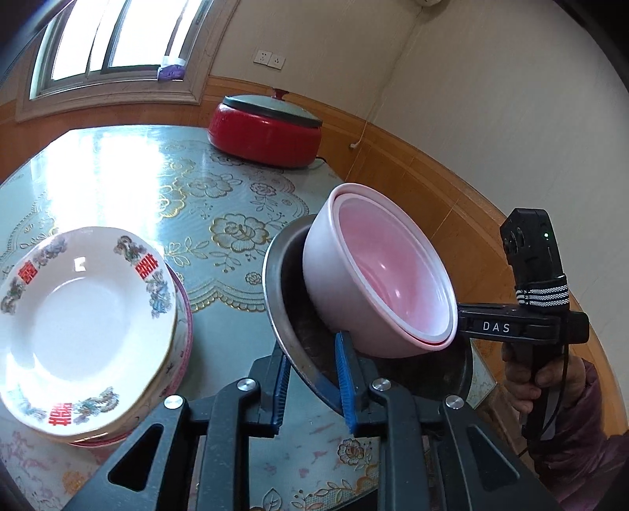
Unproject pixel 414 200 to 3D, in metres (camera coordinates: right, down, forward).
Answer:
(0.556, -0.411, 1.200)

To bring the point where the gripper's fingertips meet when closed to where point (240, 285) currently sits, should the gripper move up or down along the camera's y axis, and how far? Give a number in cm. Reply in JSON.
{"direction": "up", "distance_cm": 2.3}

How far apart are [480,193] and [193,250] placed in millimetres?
1137

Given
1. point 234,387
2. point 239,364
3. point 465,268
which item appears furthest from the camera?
point 465,268

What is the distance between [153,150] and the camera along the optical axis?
0.43 metres

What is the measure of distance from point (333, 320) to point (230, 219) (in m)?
0.28

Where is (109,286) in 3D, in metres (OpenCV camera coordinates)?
(-0.199, 0.011, 0.174)

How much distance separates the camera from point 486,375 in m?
0.31

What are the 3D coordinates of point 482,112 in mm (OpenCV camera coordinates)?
(832, -796, 758)

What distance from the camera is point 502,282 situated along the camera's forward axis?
2.579 feet

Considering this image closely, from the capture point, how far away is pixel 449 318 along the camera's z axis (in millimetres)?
145

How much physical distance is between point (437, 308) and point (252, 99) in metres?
0.62

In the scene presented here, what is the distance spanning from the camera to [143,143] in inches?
17.62

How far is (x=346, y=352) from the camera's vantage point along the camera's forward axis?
10.0cm

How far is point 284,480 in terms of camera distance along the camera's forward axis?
0.457 ft

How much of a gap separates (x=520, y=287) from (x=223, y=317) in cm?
28.5

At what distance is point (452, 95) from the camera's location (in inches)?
34.25

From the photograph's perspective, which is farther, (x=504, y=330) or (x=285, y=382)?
(x=504, y=330)

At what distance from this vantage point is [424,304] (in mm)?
177

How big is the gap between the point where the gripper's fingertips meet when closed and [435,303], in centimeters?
10.4

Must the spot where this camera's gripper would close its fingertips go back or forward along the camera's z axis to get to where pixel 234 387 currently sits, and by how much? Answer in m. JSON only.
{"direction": "back", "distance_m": 0.055}

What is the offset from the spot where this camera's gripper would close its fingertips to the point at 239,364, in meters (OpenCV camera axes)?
(-0.066, 0.047, 0.072)

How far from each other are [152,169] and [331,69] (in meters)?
1.33

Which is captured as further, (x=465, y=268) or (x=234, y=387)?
(x=465, y=268)

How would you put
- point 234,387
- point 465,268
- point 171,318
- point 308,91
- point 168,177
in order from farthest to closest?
1. point 308,91
2. point 465,268
3. point 168,177
4. point 171,318
5. point 234,387

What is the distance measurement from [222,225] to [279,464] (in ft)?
1.01
